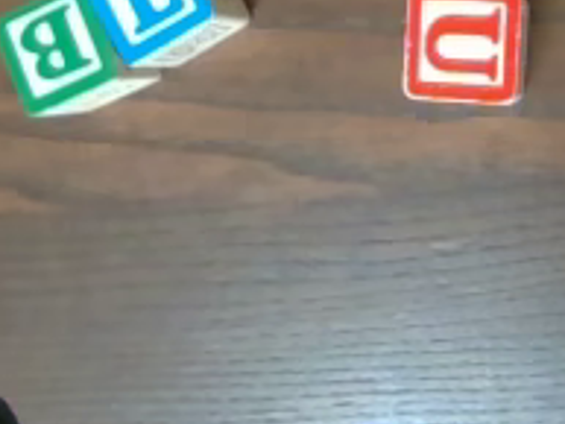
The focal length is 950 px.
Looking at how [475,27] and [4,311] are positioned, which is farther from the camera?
[4,311]

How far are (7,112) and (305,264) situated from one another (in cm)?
10.8

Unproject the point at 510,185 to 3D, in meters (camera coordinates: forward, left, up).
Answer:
(0.276, -0.067, 0.007)

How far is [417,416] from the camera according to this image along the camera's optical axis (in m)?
0.295

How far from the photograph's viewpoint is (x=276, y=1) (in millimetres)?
290

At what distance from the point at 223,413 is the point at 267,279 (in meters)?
0.045

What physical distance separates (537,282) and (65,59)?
5.88 inches

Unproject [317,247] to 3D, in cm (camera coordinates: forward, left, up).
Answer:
(29.7, -1.2, -1.0)

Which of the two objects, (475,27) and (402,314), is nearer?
(475,27)

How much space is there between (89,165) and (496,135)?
0.424 feet

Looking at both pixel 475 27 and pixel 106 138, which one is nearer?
pixel 475 27

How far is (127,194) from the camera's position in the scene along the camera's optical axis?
1.033ft

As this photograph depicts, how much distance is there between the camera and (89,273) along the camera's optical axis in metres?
0.323

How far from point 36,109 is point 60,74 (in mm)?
12

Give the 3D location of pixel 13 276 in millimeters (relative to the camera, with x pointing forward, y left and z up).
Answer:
(331, 83, -19)

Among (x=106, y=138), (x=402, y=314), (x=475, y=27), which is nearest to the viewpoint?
(x=475, y=27)

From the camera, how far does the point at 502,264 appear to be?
28.0 centimetres

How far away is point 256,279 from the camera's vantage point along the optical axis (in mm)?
305

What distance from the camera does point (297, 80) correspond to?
0.958 ft

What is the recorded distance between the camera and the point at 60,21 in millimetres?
280

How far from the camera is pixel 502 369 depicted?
11.19 inches

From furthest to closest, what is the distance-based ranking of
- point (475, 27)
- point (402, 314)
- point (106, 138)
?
1. point (106, 138)
2. point (402, 314)
3. point (475, 27)

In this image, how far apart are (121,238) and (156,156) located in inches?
1.13
